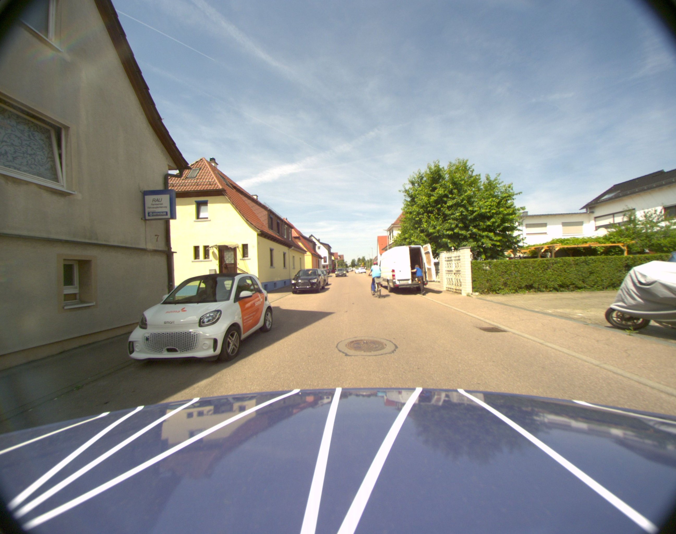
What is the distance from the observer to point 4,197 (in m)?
3.84

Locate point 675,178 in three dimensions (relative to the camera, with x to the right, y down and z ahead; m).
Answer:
(28.82, -7.78, 20.33)

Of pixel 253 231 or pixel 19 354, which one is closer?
pixel 19 354

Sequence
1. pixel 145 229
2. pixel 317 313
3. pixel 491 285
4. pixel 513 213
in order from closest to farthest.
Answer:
1. pixel 145 229
2. pixel 317 313
3. pixel 491 285
4. pixel 513 213

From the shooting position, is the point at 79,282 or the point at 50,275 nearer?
the point at 50,275

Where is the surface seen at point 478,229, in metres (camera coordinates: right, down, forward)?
(8.14, -2.36, 13.85)

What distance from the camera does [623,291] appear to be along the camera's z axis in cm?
469

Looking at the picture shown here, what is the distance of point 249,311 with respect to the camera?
4967 millimetres

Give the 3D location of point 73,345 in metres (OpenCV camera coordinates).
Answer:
(-5.24, 1.50, 4.68)

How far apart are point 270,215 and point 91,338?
15.3m

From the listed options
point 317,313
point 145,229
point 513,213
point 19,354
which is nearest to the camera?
point 19,354

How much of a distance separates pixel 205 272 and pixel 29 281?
11.0 m

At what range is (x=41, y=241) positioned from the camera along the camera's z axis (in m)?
4.28

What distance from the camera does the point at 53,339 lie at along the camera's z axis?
434 centimetres

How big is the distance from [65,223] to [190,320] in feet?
11.3

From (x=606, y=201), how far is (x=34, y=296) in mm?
40294

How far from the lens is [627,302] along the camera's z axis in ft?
15.2

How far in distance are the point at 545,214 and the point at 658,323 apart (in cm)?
3005

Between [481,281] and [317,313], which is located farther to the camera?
[481,281]

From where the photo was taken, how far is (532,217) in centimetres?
2778

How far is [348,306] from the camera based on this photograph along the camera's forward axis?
1025cm

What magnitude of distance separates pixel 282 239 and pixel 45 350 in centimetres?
1640

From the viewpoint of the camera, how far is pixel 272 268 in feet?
56.0
